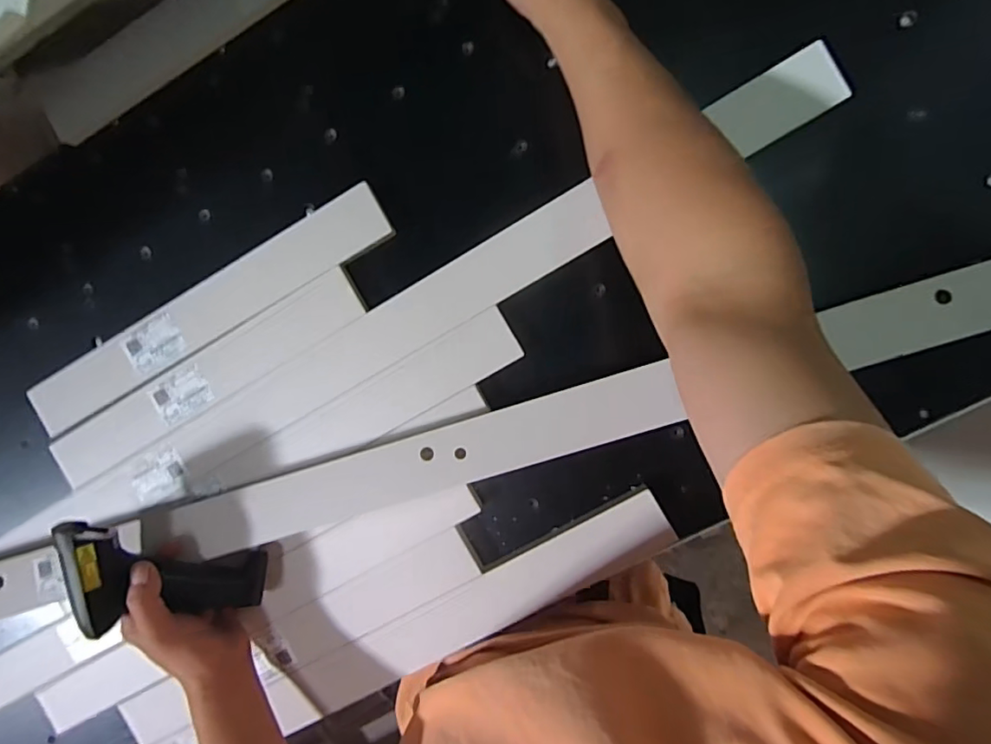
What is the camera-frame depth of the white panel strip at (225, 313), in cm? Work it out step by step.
Edge pixels: (36, 413), (379, 206)
Actual span across the view ≈ 37.2 cm
Span in the image = √((379 - 36)² + (413 - 206)²) = 401 px
Focal length ≈ 540 px
Depth = focal length · actual span / span in the image = 540 · 37.2 / 401 = 50.1 cm
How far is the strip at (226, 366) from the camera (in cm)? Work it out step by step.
Edge pixels: (61, 467), (354, 288)
Actual span across the view ≈ 32.3 cm
Span in the image = √((354 - 61)² + (467 - 288)²) = 343 px
Depth = focal length · actual span / span in the image = 540 · 32.3 / 343 = 50.9 cm
